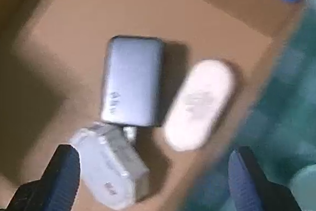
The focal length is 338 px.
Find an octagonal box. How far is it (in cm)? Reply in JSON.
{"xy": [113, 169], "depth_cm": 23.0}
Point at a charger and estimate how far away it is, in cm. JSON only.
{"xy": [133, 79], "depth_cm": 23.9}
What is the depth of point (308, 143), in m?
0.248
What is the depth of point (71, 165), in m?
0.107
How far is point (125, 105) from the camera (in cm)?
23.7
